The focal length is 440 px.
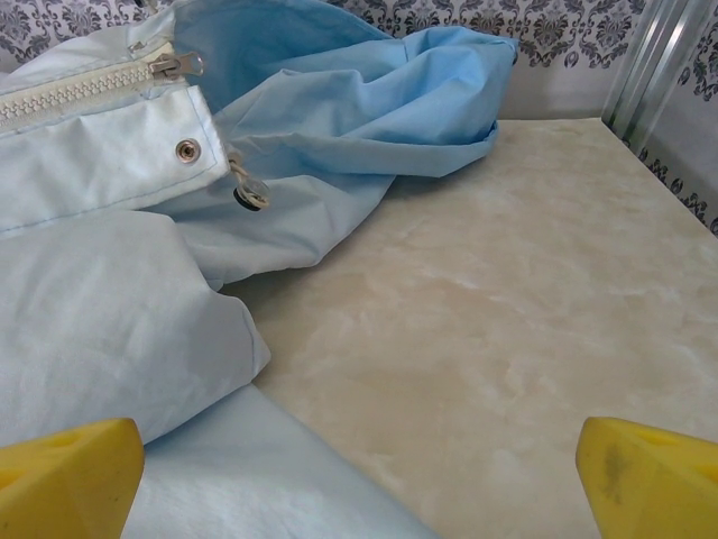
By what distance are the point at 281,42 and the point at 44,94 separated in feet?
0.633

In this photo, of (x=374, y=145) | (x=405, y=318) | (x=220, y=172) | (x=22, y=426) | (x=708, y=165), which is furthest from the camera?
(x=708, y=165)

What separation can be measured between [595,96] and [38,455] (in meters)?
0.519

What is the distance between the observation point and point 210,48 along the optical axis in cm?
28.1

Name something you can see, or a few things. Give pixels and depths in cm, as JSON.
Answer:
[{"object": "slider", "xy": [176, 65], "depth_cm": 20.8}, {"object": "snap", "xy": [186, 148], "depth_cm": 20.4}]

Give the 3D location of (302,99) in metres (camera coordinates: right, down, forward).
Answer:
(-0.038, -0.115, 0.290)

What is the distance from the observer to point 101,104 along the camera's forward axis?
7.73 inches

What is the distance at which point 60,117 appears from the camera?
0.190 metres

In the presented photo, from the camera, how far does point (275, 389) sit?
0.202 metres

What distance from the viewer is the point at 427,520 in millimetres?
165

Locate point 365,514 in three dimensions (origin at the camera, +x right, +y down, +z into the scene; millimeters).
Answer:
(2, 87, 158)

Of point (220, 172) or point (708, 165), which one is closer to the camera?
point (220, 172)

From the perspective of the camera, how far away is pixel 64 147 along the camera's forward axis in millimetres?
189

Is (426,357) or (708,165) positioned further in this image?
(708,165)

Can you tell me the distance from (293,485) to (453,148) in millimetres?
231

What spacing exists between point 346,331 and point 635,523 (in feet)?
0.528

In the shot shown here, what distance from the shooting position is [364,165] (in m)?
0.276

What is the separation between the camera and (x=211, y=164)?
20.4cm
